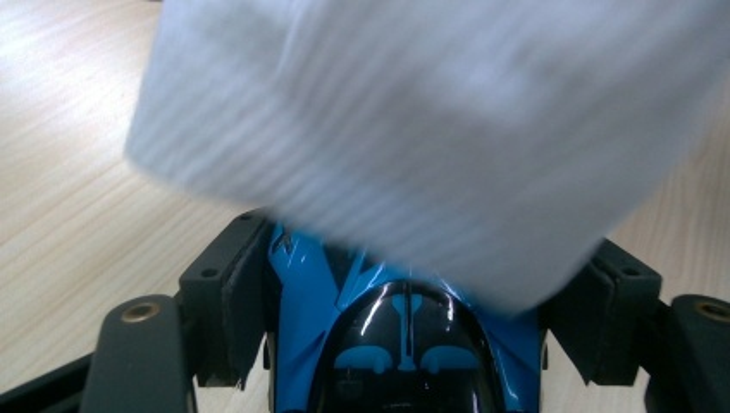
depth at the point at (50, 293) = 17.2 cm
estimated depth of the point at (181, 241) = 19.3 cm
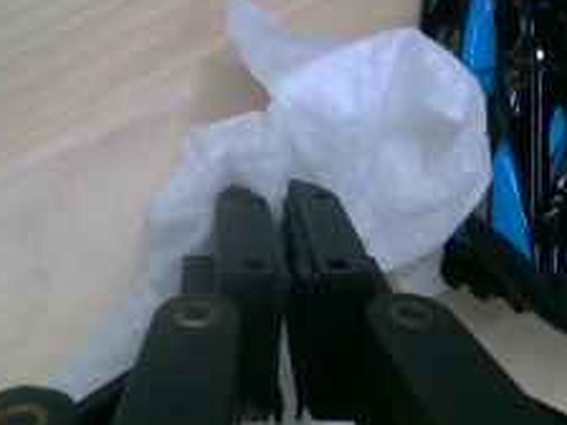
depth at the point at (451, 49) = 15.4 cm
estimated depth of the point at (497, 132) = 13.9 cm
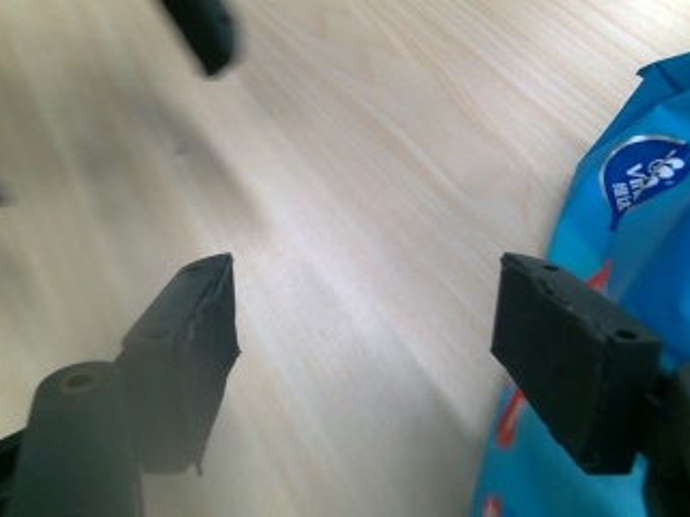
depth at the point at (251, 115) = 19.1 cm
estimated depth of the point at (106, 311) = 14.2 cm
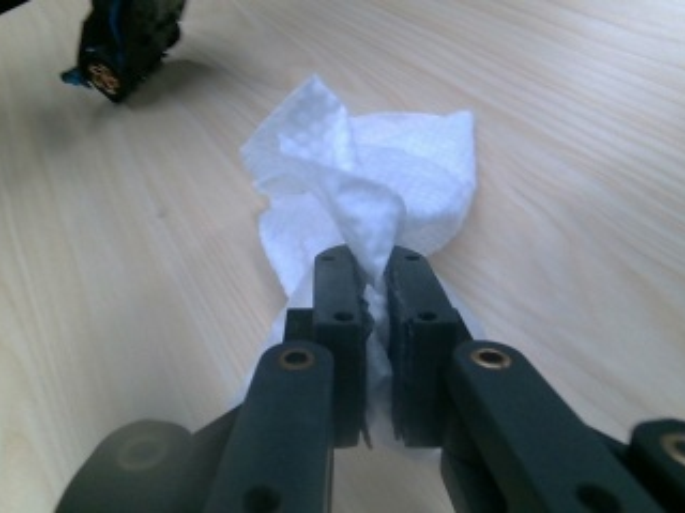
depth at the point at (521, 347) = 13.3 cm
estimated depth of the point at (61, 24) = 38.5 cm
